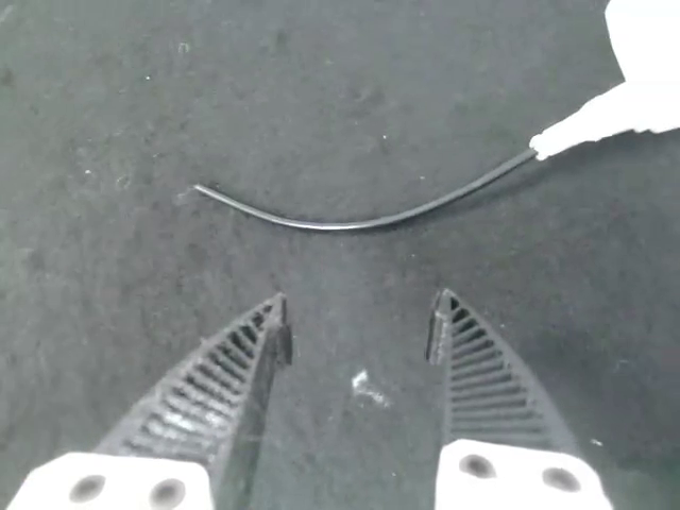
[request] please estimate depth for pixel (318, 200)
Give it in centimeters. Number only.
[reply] 17.9
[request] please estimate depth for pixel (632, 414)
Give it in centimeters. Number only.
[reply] 14.3
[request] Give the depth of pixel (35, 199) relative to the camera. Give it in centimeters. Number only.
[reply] 20.9
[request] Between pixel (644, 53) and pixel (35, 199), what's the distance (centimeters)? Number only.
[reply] 24.0
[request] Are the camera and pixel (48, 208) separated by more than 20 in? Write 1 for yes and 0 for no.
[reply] 0
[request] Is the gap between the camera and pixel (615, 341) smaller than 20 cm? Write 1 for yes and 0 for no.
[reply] 1
